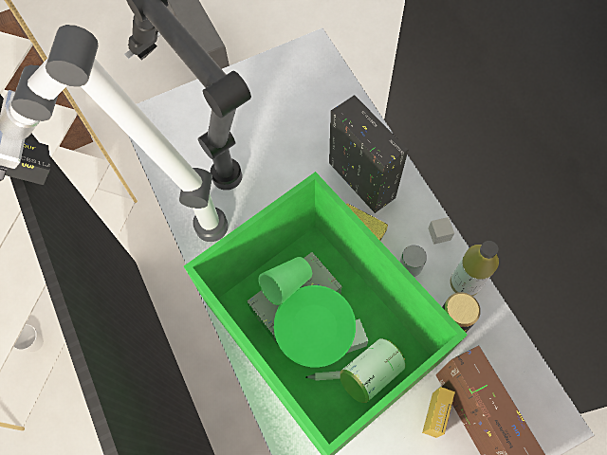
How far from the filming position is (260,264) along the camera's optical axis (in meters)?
1.263

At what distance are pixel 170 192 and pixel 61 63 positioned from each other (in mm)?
594

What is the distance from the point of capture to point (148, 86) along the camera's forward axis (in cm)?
250.1

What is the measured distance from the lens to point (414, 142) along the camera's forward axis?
1.977 meters

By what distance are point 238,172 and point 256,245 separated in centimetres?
23.5

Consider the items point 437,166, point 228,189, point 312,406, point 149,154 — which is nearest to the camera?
point 149,154

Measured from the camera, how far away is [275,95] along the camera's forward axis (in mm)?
1457

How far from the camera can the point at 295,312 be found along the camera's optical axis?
3.810ft

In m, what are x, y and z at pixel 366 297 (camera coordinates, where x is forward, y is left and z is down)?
(1.241, -0.132, 0.146)

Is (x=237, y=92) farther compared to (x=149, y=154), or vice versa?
(x=149, y=154)

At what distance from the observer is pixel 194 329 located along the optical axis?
2.076m

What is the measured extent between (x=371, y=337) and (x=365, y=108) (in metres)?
0.462

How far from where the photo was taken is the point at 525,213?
4.987 feet

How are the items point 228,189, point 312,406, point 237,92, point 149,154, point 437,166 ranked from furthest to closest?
point 437,166 > point 228,189 > point 312,406 > point 149,154 > point 237,92

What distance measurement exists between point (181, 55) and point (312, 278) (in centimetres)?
49.1

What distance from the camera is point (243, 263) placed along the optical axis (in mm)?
1190

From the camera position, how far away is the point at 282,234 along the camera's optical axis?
121.4 cm

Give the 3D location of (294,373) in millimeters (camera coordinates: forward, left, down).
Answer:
(1181, 18, 291)

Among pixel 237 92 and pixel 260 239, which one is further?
pixel 260 239

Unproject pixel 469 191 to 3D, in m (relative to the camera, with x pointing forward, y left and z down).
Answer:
(1.757, -0.492, -0.108)

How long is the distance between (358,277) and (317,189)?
23.5 cm

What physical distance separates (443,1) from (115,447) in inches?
47.78
